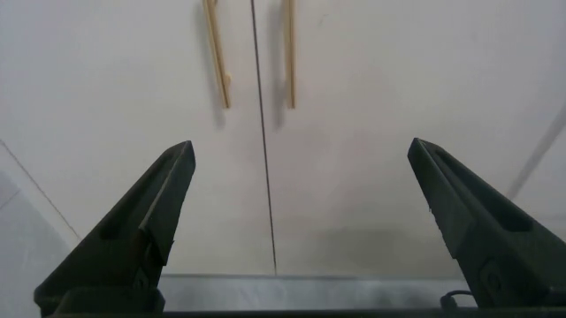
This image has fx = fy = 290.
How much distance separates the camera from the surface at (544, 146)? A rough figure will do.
42cm.
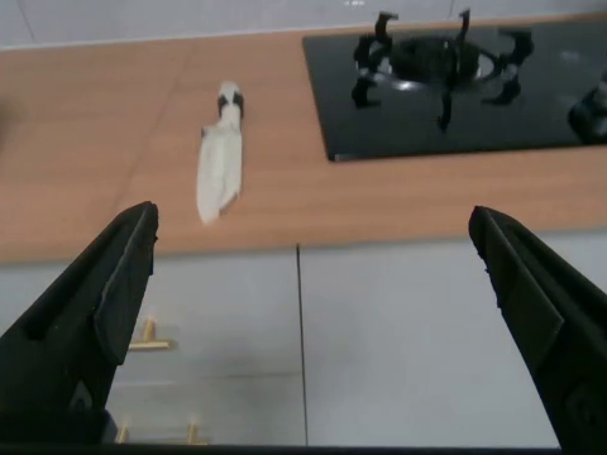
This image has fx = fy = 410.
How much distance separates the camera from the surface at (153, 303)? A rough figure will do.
42cm.
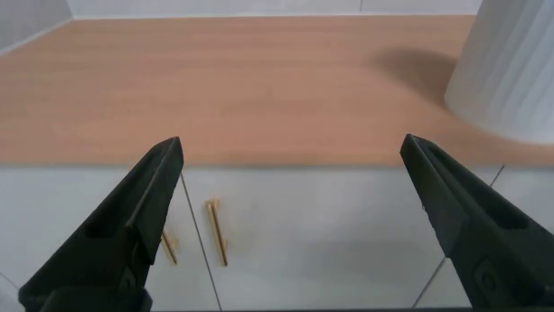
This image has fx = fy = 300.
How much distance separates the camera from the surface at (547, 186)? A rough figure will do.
39cm.
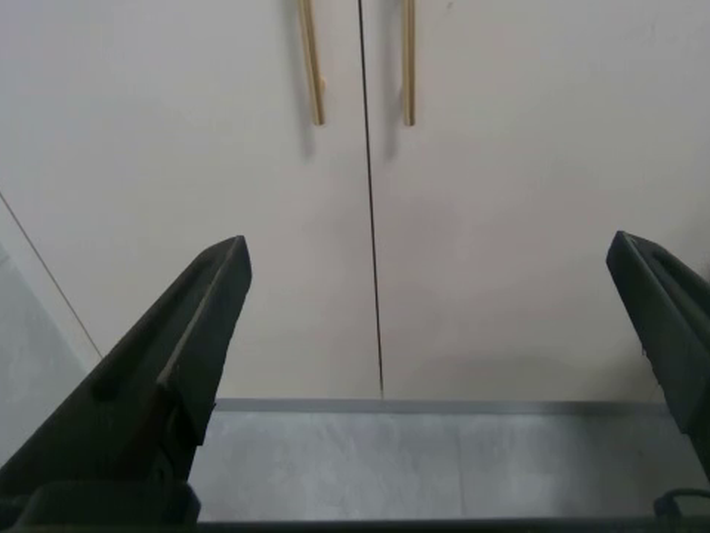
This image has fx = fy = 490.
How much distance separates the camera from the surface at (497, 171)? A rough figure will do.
48cm.
